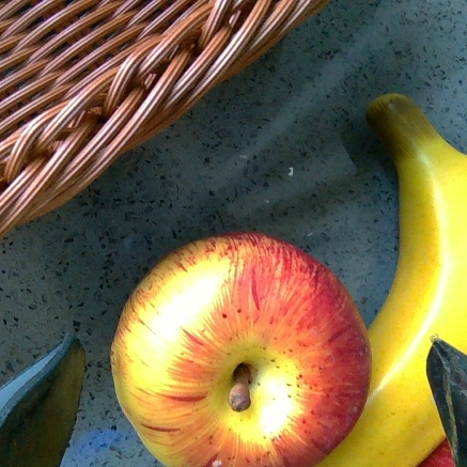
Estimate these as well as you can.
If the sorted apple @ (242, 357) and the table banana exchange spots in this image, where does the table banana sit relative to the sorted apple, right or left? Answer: Left.
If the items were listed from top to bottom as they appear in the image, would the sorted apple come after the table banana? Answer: Yes.
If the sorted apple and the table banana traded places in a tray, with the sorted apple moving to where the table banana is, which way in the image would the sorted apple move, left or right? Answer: Right.
